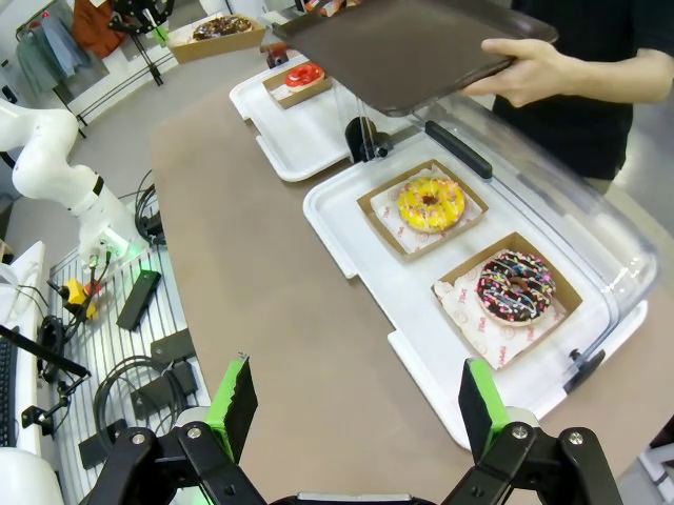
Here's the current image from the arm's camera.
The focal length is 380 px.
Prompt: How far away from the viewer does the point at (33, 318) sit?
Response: I'd estimate 79.5 cm.

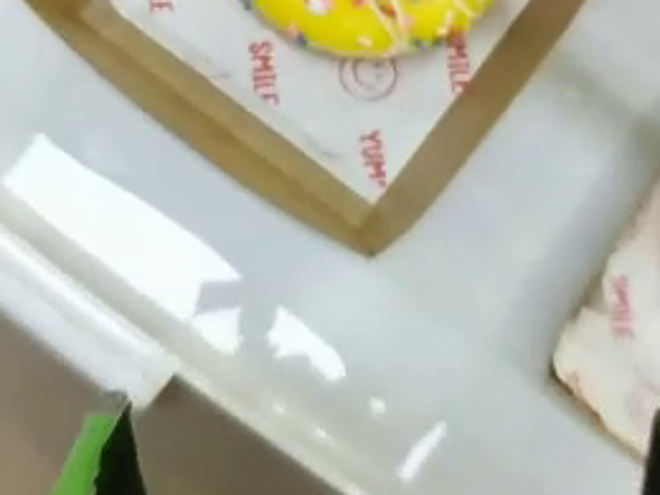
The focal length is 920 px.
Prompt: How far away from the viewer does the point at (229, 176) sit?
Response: I'd estimate 27.3 cm.

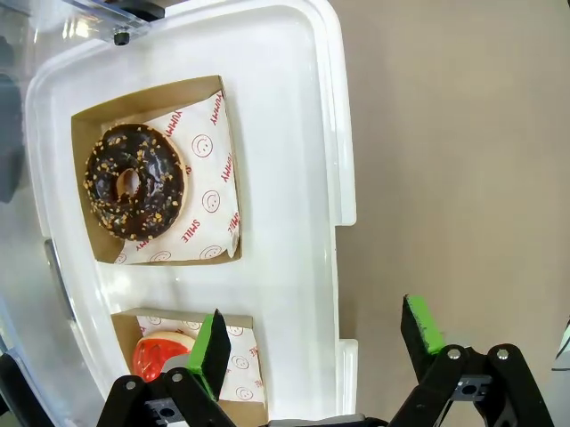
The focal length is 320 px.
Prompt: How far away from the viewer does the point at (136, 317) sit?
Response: I'd estimate 26.1 cm.

